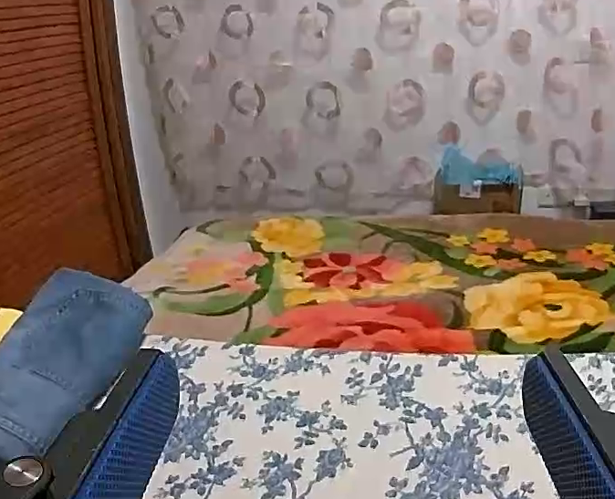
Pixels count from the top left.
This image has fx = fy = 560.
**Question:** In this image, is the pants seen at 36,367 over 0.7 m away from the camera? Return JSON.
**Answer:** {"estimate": false}

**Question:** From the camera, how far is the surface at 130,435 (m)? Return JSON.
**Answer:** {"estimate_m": 0.11}

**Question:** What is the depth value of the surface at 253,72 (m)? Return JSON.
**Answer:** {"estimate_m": 2.19}

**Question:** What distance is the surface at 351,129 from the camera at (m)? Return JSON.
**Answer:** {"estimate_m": 2.19}

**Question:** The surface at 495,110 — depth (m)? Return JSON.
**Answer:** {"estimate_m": 2.02}

